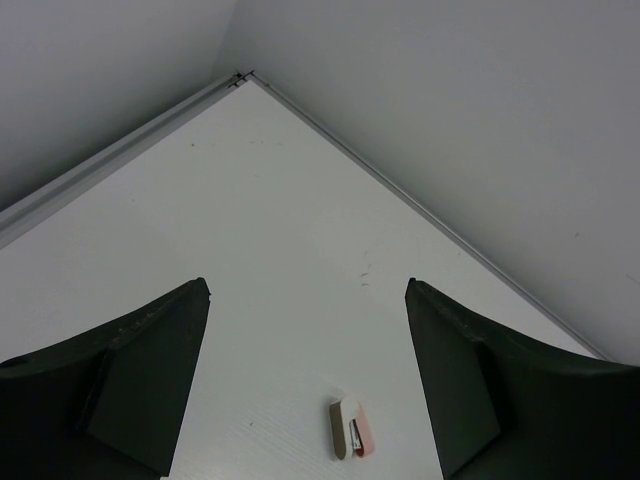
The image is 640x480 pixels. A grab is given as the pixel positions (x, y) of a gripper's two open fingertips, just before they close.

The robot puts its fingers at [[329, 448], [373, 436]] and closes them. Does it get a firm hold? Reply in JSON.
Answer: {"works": true}

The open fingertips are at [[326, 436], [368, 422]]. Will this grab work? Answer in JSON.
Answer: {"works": true}

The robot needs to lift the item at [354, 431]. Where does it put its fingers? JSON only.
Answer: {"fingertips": [[339, 389], [353, 471]]}

